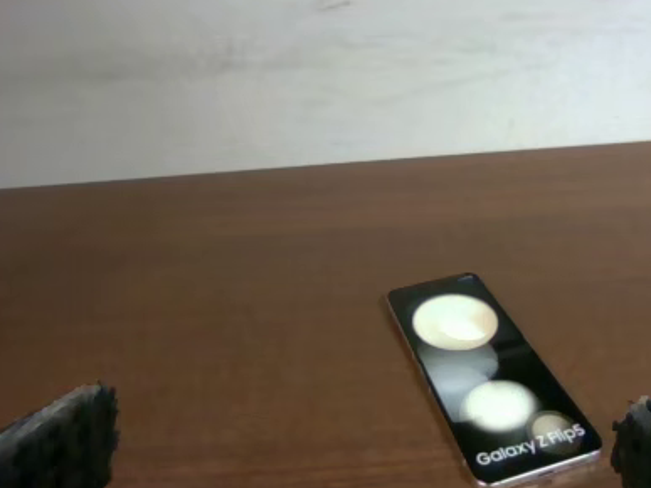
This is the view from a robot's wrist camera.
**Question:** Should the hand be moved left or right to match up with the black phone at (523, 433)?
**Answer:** The answer is right.

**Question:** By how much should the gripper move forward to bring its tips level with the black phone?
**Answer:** Approx. 13.8 centimeters.

